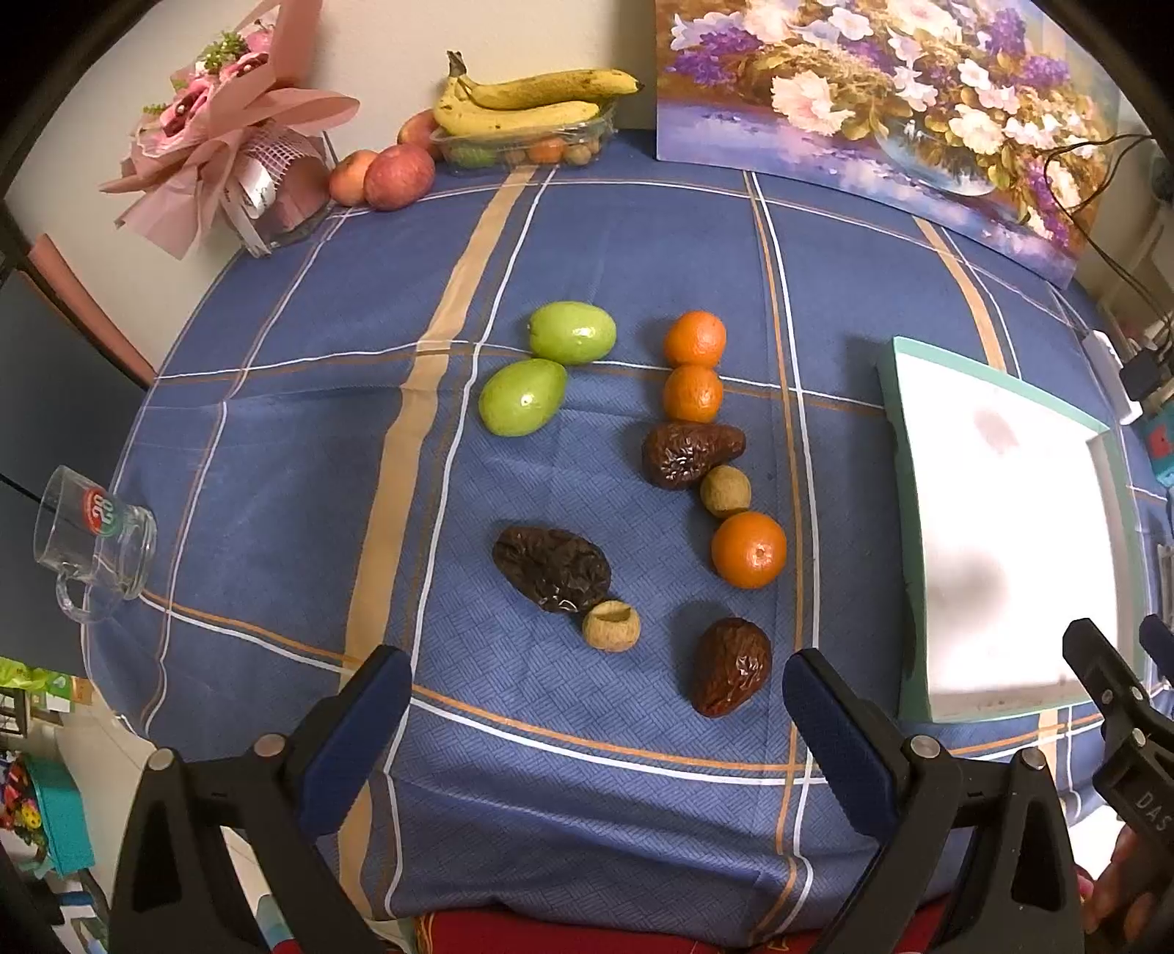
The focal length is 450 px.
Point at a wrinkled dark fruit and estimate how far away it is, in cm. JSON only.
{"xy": [560, 571], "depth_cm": 19.0}
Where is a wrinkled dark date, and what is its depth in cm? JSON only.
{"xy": [679, 452], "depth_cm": 20.7}
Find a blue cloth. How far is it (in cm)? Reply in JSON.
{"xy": [556, 780], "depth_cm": 18.2}
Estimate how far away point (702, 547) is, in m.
0.22
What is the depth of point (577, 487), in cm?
23.1
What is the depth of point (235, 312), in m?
0.33
